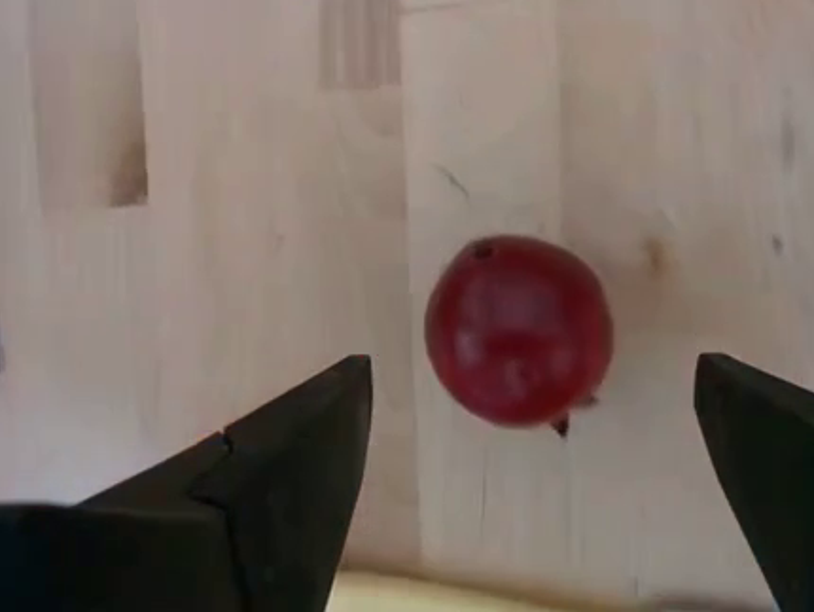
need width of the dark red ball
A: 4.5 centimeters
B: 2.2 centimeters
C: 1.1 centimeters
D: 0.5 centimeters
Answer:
A
